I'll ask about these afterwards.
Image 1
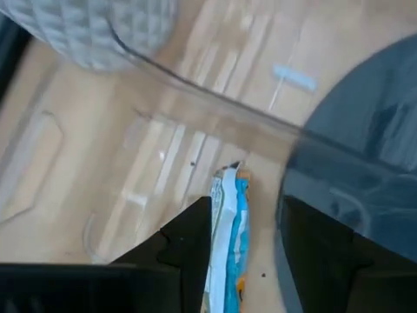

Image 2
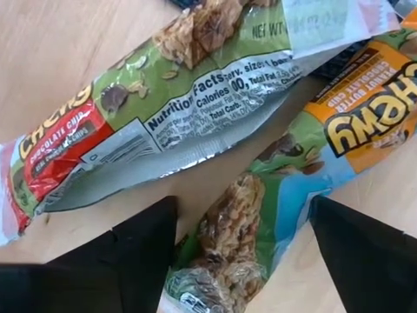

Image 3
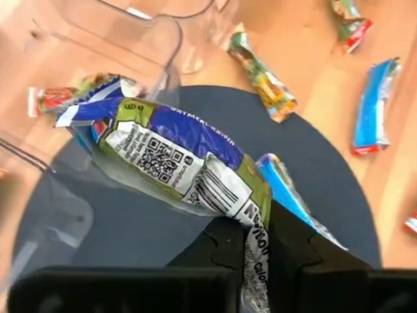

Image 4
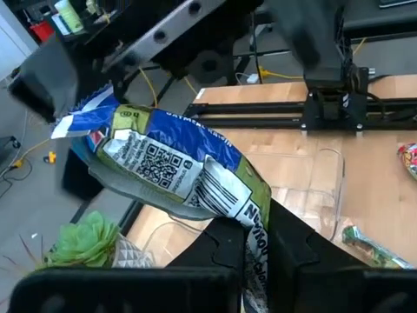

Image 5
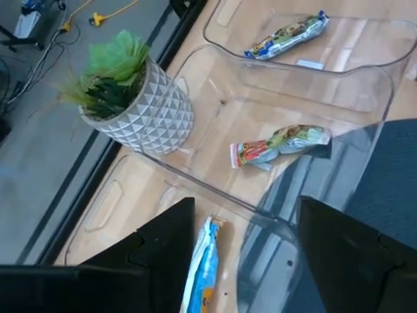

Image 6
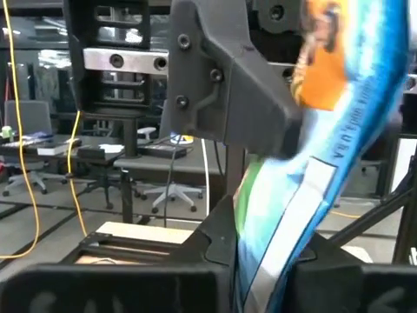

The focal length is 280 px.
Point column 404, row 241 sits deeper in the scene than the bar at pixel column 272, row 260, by 19.3 inches.
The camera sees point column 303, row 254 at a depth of 2.6 inches.
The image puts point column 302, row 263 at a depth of 2.5 inches.
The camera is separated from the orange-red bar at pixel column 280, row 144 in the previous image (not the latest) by 14.3 inches.
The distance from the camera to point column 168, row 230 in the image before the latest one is 2.9 inches.
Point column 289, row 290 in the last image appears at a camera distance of 2.7 inches.
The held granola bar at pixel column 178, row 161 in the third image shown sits 3.2 inches from the camera.
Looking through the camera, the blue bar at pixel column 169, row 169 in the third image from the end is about 3.3 inches away.
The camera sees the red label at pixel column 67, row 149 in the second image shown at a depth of 3.2 inches.
